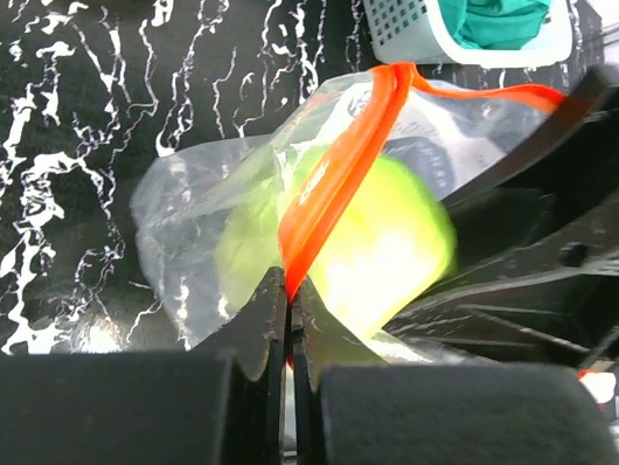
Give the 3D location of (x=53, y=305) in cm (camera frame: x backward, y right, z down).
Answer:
(-28.2, -16.1, 4.6)

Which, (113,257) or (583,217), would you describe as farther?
(113,257)

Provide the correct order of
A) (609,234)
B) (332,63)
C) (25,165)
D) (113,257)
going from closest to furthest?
(609,234)
(25,165)
(113,257)
(332,63)

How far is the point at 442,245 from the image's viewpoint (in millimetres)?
170

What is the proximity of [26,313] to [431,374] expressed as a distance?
30.2 centimetres

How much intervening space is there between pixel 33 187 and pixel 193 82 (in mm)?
142

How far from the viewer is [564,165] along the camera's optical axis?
17.6 cm

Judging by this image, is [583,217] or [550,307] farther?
[550,307]

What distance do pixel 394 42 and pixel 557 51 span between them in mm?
204

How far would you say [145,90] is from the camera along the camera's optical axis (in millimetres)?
329

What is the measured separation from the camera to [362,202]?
156 mm

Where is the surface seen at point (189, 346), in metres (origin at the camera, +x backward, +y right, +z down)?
(-0.334, -0.088, 0.083)

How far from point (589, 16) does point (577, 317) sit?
36.15 inches

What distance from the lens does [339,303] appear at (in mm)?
156

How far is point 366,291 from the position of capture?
158 mm

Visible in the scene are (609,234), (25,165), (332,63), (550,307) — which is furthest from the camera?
(332,63)

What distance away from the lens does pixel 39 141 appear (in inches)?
11.19

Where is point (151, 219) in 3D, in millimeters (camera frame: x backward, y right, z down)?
(-322, -113, -10)

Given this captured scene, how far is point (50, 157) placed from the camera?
288mm

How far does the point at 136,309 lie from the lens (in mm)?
312

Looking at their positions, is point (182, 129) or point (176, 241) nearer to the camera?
point (176, 241)

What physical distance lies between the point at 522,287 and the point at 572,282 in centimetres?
1.8

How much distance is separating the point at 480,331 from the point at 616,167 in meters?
0.079
